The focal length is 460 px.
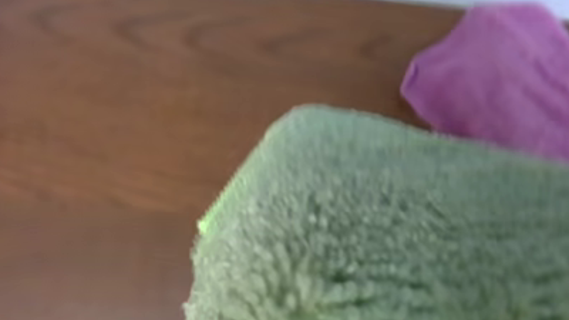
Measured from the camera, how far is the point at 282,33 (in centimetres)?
65.4

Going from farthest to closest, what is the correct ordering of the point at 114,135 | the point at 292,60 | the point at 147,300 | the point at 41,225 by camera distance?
the point at 292,60 > the point at 114,135 > the point at 41,225 > the point at 147,300

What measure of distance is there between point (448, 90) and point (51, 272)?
51.9cm

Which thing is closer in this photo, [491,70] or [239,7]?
[491,70]

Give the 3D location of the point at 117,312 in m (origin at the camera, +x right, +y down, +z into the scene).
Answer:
(-0.182, 0.166, 0.502)

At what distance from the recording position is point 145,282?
0.516 metres

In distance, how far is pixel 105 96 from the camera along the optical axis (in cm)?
61.4

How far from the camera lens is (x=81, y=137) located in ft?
1.935

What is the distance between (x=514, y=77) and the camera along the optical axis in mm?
562

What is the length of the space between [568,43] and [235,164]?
17.79 inches

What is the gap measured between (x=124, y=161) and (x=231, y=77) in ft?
0.571

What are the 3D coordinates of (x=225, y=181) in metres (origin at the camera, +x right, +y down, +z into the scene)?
(-0.071, 0.027, 0.566)

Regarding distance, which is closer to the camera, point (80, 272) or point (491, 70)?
point (80, 272)

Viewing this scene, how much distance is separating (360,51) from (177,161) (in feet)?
0.945

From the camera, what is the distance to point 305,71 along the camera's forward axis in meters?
0.629

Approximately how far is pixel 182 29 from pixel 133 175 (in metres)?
0.222

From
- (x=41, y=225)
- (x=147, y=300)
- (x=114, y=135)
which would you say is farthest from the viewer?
(x=114, y=135)

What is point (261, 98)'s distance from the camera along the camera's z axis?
61.2 cm

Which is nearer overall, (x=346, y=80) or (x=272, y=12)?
(x=346, y=80)

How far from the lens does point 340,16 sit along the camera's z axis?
2.190 ft

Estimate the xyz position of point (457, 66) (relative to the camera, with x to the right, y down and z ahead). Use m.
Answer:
(0.223, -0.121, 0.591)

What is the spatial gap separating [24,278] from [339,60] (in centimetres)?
46.6

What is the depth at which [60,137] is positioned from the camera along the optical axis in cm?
59.0
